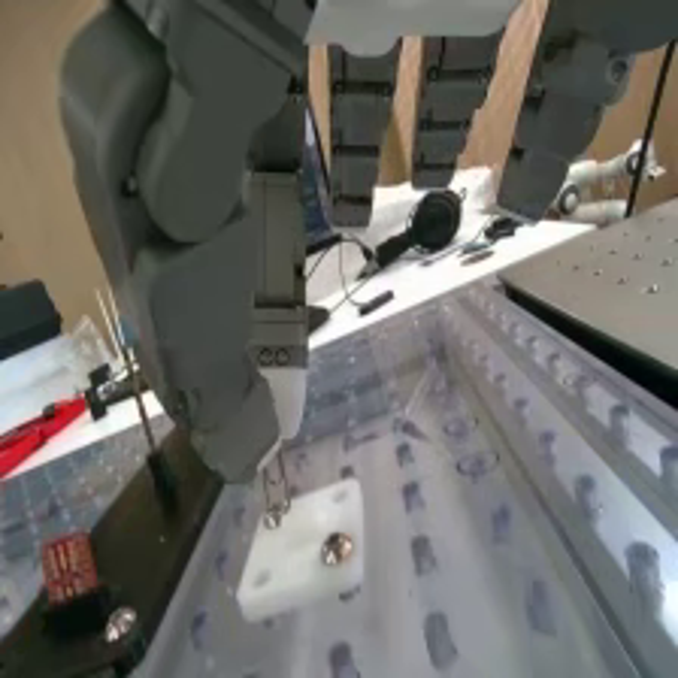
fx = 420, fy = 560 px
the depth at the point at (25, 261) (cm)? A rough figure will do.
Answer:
283 centimeters.
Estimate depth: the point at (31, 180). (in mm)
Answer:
2733 millimeters.
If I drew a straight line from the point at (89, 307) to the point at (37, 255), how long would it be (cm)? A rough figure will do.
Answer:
41 centimeters.
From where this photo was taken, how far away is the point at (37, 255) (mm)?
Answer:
2827 millimeters.
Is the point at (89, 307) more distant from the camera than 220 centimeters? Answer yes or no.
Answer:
Yes.
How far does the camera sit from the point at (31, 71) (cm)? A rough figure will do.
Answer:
261 centimeters.
